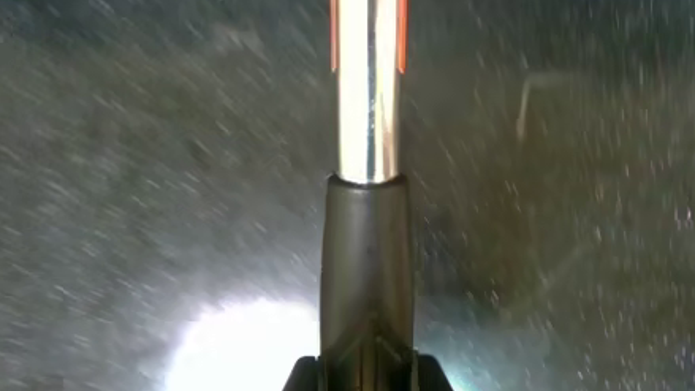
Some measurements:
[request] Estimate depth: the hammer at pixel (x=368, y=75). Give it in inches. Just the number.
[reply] 2.8
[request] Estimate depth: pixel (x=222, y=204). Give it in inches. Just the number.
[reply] 8.9
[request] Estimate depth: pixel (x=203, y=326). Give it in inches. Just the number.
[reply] 8.7
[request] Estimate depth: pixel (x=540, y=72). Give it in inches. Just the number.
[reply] 8.4
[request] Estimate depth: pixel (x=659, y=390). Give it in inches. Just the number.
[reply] 7.7
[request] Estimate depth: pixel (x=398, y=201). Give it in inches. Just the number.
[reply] 3.0
